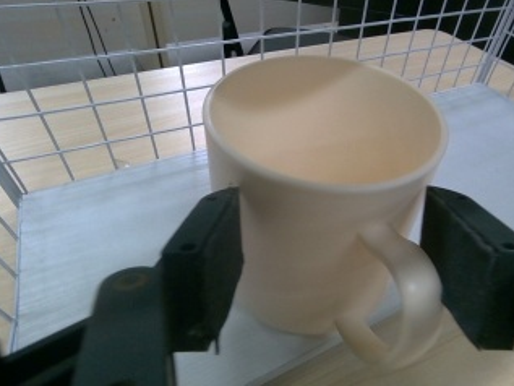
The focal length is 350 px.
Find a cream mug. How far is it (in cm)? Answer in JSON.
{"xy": [338, 213], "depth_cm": 8.7}
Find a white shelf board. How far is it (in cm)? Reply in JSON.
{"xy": [101, 221], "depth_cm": 19.1}
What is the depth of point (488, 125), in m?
0.295
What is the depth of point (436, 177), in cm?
24.0
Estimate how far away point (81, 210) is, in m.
0.196
